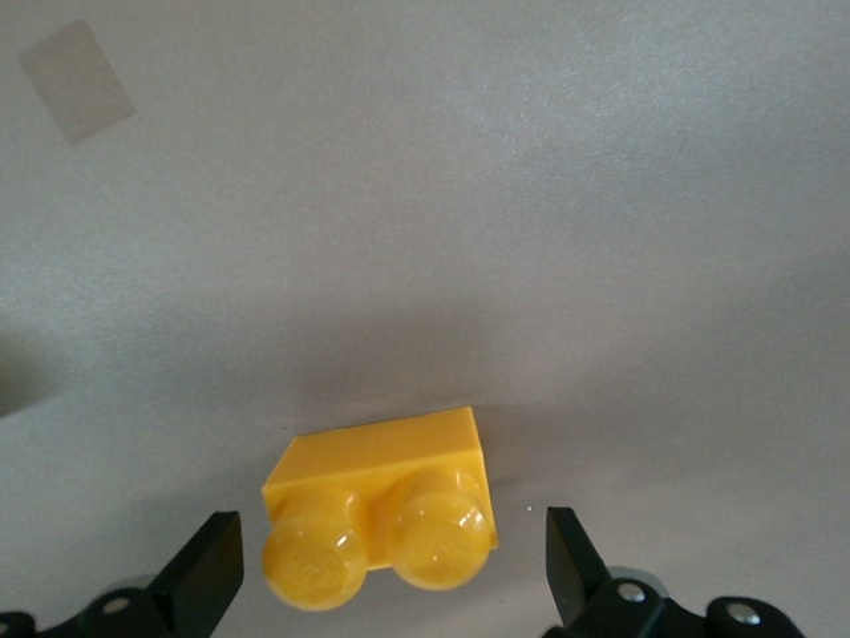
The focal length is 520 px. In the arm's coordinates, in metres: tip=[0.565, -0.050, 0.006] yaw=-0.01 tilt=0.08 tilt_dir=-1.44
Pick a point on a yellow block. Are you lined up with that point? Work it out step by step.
Yellow block: pixel (391, 492)
Where the gripper would land: (396, 519)
Offset right in the image: about 0.000 m
Offset up in the image: about 0.019 m
Image right, in the arm's axes = (cos(yaw), sin(yaw)) = (cos(-0.01), sin(-0.01)) = (1.000, -0.010)
Image up, in the arm's axes = (-sin(yaw), cos(yaw)) = (0.010, 1.000)
Move = offset right * image right + offset up * image up = 0.000 * (1.000, -0.010) + 0.019 * (0.010, 1.000) = (0.000, 0.019) m
New position = tip + move = (0.565, -0.050) + (0.000, 0.019) = (0.565, -0.031) m
Length of the move = sqrt(0.000^2 + 0.019^2) = 0.019 m
Lined up (within 0.02 m)? 0.019 < 0.02, so yes
